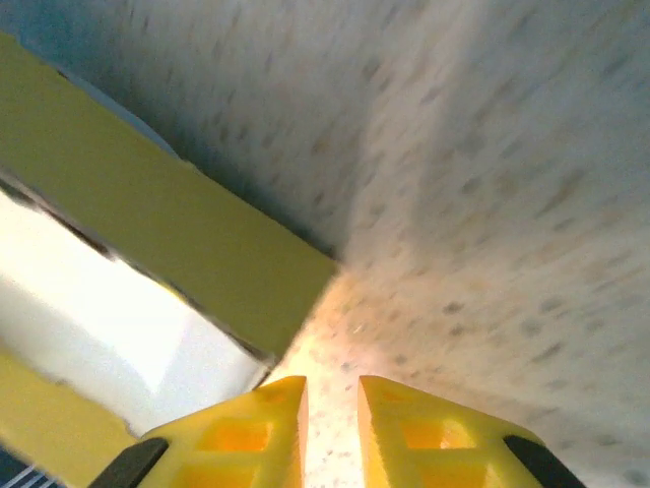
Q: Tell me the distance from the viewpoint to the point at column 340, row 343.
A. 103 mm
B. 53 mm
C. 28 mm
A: A
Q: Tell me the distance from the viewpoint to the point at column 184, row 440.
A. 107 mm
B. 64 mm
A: B
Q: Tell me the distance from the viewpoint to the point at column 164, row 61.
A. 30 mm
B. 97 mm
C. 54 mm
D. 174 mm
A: B
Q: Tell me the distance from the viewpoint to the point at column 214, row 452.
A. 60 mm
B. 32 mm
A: A
